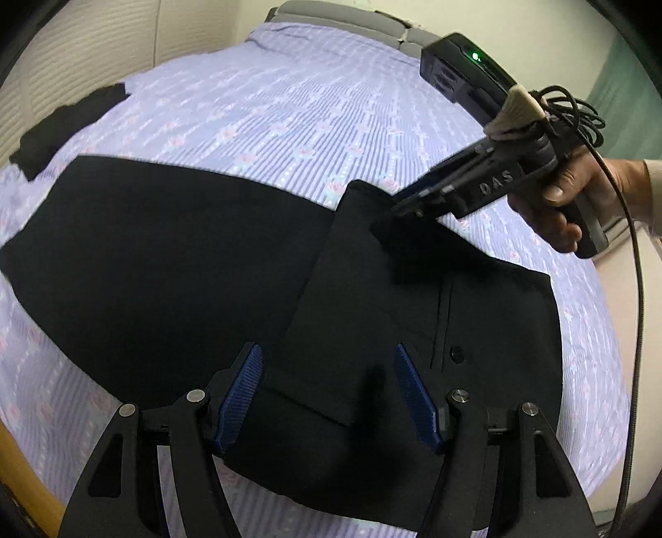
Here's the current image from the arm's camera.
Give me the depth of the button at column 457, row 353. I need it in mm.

180 mm.

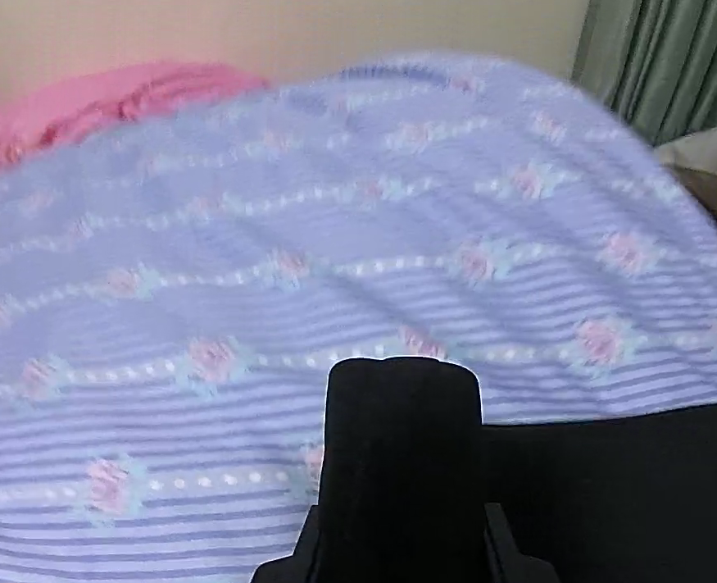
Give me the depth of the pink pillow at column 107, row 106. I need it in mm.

928 mm.

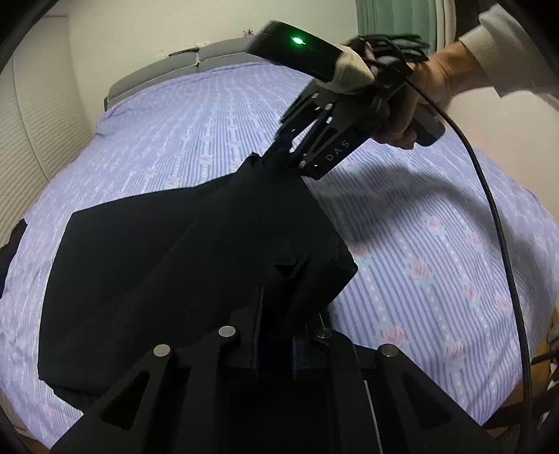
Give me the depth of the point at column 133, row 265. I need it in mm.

157 mm.

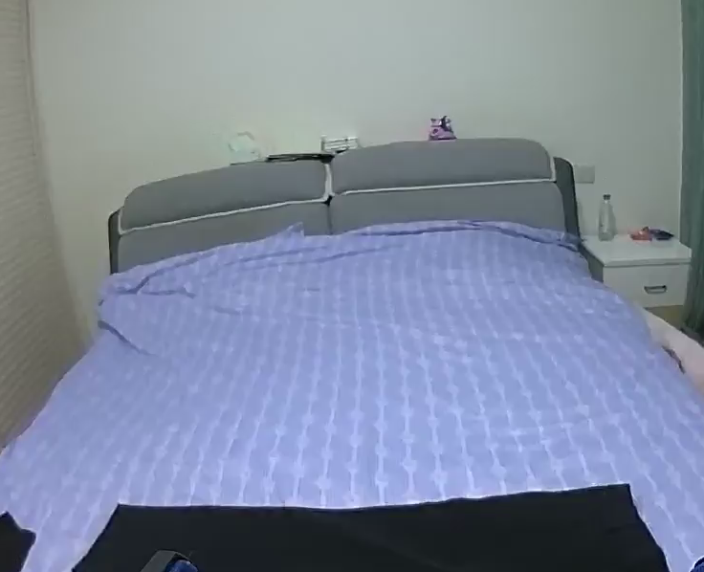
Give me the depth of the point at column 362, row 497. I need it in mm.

912 mm.

